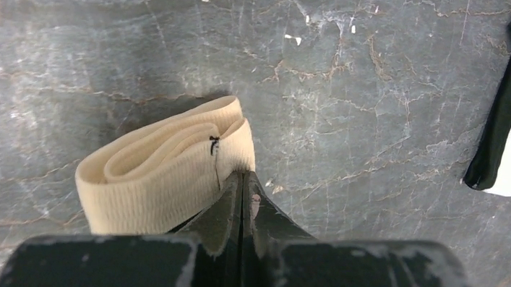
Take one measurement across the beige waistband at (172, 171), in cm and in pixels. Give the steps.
Actual span ≈ 7.6 cm
Endpoints: (82, 207), (252, 141)
Apparent span = sqrt((252 - 82)^2 + (207 - 141)^2) = 182 px
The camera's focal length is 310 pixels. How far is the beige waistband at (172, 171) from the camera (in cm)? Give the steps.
Depth = focal length * actual span / apparent span = 310 * 7.6 / 182 = 12.9 cm
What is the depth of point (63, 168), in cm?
12.7
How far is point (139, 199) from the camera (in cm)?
12.5
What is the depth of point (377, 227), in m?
0.22
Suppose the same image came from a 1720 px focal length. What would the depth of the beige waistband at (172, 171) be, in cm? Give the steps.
Depth = focal length * actual span / apparent span = 1720 * 7.6 / 182 = 71.8 cm
